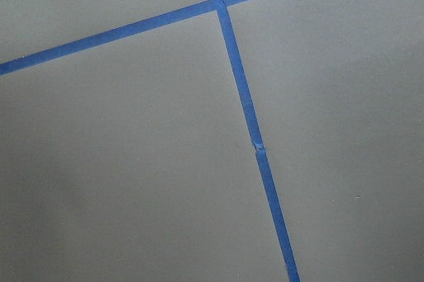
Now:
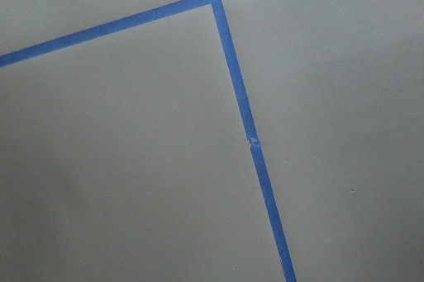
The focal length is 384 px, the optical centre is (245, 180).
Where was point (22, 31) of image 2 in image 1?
[28, 38]
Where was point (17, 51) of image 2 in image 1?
[23, 57]
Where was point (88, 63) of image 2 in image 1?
[93, 70]
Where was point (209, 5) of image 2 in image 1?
[214, 11]
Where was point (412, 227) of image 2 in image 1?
[417, 234]
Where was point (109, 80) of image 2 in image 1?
[114, 86]
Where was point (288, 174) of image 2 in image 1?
[293, 180]
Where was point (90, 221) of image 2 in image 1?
[95, 227]
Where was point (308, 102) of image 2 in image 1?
[313, 108]
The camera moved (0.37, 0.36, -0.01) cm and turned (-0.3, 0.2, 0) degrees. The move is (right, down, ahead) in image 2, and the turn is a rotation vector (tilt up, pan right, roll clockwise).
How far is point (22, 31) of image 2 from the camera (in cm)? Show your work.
Same point in image 1: (28, 38)
Lens distortion: small
With the camera's turn undone = (28, 38) rotated by (0.3, -0.2, 0) degrees = (26, 35)
Shift in x = 26 - 22 = 4 px, too small to triangulate
Estimated depth: about 35.4 cm
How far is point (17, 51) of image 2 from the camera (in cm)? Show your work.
Same point in image 1: (23, 57)
Lens distortion: small
With the camera's turn undone = (23, 57) rotated by (0.3, -0.2, 0) degrees = (21, 55)
Shift in x = 21 - 17 = 4 px, too small to triangulate
Estimated depth: about 35.6 cm
